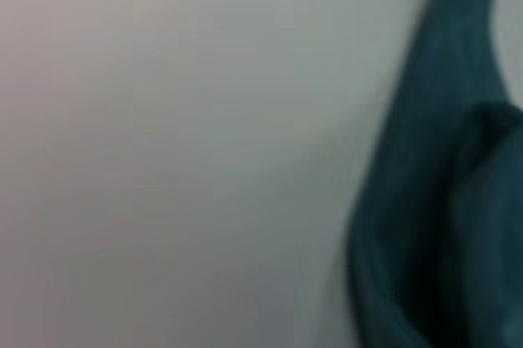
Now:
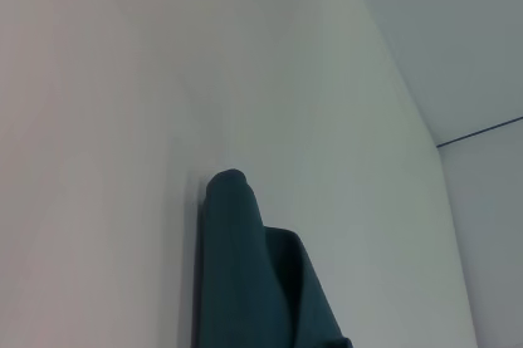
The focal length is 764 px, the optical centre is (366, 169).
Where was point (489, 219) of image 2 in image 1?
out of view
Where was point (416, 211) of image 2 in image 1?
out of view
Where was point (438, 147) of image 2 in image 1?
out of view
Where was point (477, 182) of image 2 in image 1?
out of view
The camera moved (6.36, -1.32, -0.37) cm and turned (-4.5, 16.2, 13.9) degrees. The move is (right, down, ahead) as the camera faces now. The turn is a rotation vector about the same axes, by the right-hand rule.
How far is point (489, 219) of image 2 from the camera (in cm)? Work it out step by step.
Match in image 1: out of view, so can't triangulate
Estimated depth ≈ 114.9 cm
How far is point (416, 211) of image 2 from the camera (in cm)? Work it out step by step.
Match in image 1: out of view, so can't triangulate
Estimated depth ≈ 92.3 cm
